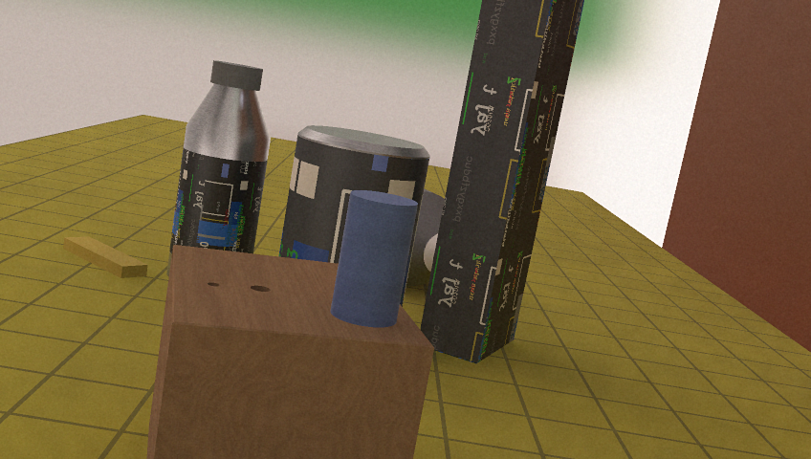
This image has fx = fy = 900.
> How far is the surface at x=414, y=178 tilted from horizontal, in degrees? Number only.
90
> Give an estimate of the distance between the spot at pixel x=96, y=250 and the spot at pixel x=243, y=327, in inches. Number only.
13
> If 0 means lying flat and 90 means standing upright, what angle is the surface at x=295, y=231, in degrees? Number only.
90
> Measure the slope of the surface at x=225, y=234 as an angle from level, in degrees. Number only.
90
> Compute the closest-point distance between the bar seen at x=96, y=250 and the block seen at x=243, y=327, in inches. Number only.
8
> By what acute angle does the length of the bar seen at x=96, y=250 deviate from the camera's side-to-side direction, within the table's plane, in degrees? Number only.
41
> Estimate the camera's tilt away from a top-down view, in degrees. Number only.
80
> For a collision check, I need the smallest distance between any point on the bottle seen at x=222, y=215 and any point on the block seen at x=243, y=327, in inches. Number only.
8
